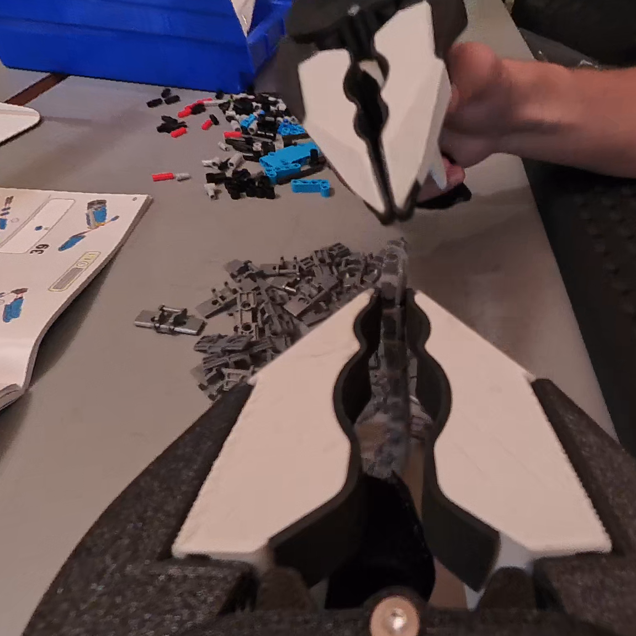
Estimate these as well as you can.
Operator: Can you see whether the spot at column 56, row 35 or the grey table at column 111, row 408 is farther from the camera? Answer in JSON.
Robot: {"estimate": "spot at column 56, row 35"}
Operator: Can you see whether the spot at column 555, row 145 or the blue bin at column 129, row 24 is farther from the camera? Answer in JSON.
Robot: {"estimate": "blue bin at column 129, row 24"}
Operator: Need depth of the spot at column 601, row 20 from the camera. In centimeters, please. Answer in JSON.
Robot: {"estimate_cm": 108.6}
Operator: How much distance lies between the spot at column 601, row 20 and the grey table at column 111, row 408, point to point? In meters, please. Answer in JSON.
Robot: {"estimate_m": 1.463}
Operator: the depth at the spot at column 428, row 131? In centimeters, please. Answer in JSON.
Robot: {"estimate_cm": 15.7}
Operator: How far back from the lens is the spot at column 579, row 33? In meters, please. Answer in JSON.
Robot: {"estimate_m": 1.128}
